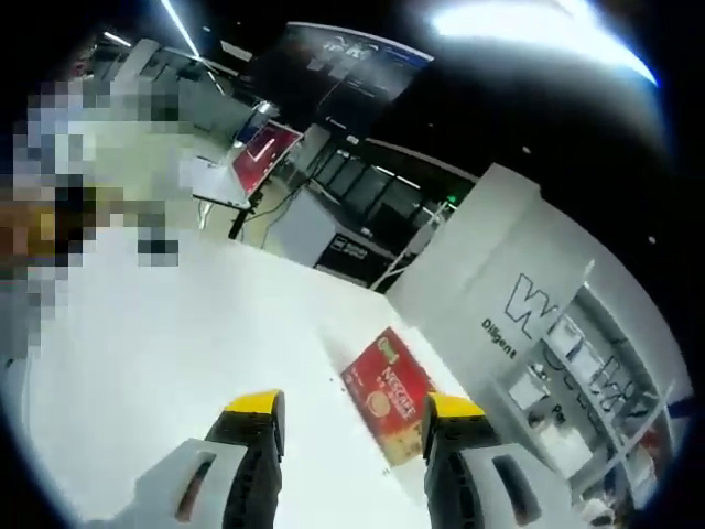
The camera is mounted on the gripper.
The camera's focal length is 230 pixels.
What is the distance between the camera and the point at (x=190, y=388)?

Around 0.247 metres.

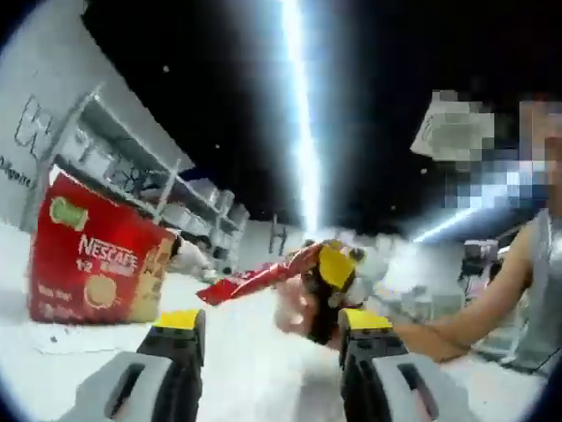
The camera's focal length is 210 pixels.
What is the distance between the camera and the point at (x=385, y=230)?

Around 4.718 metres.

